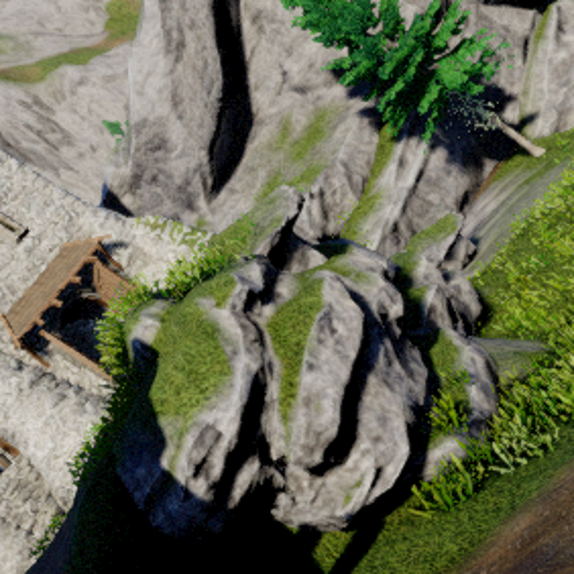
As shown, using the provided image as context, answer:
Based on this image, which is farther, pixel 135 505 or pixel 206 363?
pixel 135 505

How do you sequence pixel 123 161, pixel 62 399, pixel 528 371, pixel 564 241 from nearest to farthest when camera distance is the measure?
pixel 528 371
pixel 564 241
pixel 62 399
pixel 123 161

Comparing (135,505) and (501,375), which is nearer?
(135,505)

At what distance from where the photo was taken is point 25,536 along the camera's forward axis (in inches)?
870

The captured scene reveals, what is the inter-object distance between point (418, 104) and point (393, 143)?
1.81 meters

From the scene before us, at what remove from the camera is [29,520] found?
2255 cm

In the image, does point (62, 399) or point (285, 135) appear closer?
point (62, 399)

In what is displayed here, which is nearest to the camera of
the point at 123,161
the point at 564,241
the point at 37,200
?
the point at 564,241

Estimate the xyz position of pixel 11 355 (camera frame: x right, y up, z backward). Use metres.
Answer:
(-10.40, -2.53, -23.01)

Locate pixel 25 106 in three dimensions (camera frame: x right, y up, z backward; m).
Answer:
(-22.57, 15.49, -54.86)

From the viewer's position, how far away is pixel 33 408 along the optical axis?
21908 mm

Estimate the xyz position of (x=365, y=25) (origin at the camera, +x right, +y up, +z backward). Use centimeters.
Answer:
(279, 1041, -2935)

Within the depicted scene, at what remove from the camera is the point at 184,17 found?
34.7 metres

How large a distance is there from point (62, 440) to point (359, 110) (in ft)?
70.3

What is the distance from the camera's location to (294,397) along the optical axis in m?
10.4

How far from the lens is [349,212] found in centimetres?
3220

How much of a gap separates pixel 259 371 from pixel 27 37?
62389mm

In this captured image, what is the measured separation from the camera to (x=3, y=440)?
953 inches

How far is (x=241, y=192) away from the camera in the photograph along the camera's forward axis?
35673 mm

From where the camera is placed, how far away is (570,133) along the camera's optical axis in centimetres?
3097

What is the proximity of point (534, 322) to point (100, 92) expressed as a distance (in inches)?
1757

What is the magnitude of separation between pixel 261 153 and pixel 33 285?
16347 millimetres

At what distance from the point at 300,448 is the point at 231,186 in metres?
27.5
